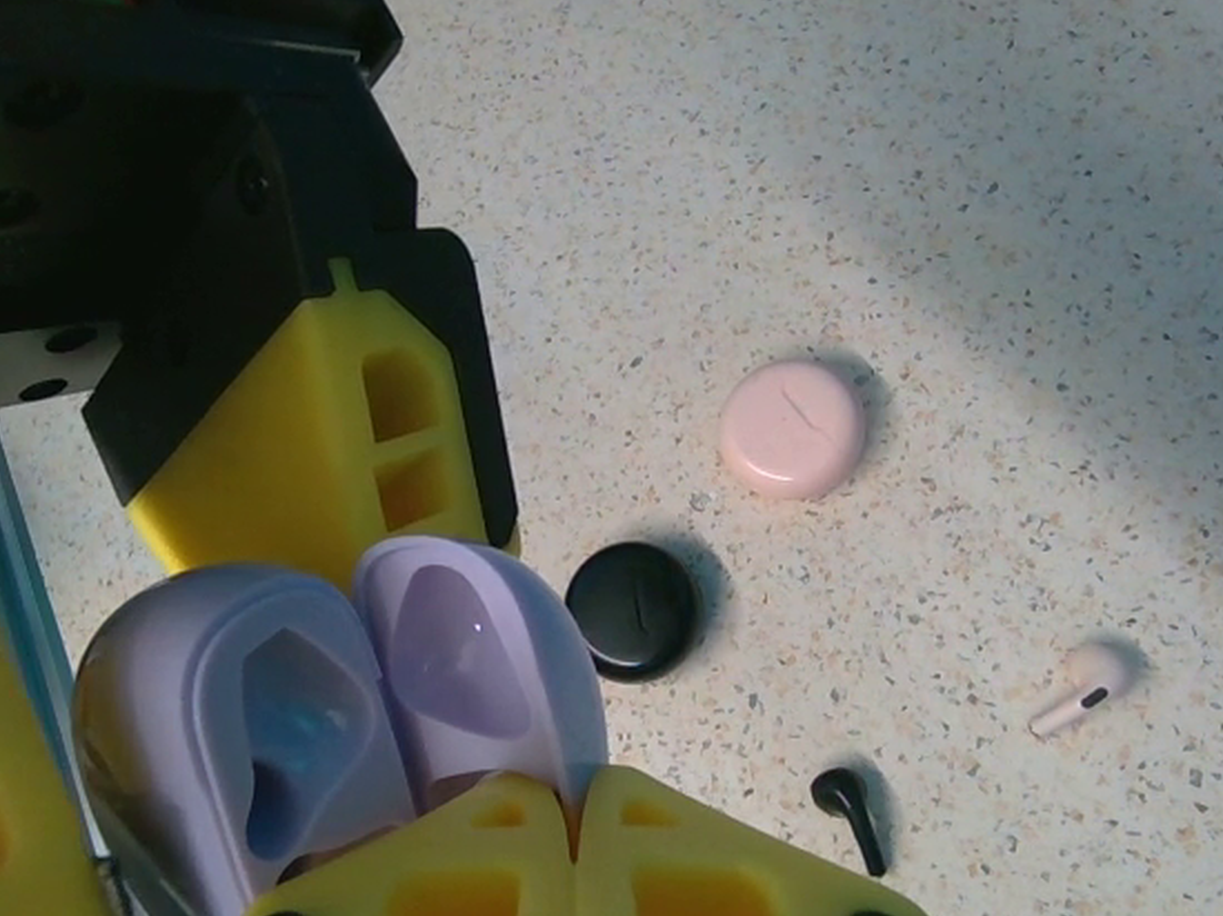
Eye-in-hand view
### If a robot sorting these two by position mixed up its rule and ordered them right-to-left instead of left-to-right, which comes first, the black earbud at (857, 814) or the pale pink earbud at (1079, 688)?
The pale pink earbud

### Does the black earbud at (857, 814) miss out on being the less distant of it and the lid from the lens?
Yes

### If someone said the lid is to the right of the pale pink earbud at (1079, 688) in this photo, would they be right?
No

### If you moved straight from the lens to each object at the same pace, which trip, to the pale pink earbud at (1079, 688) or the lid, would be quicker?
The lid

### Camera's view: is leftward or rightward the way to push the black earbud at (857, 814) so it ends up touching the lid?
Leftward

